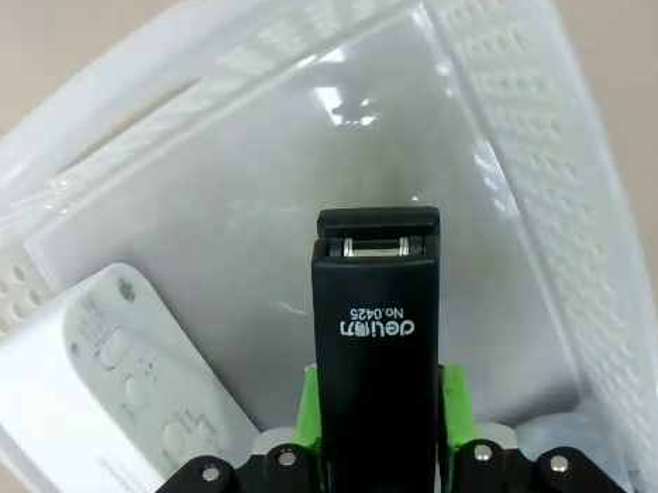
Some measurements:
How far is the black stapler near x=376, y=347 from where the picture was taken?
11.7 centimetres.

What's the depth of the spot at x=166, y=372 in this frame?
17.7 centimetres.

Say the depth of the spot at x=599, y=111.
17.3 centimetres.

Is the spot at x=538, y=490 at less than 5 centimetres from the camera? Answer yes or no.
No.

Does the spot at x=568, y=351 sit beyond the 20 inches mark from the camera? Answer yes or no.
No.

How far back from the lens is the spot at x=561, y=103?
11.0 centimetres.

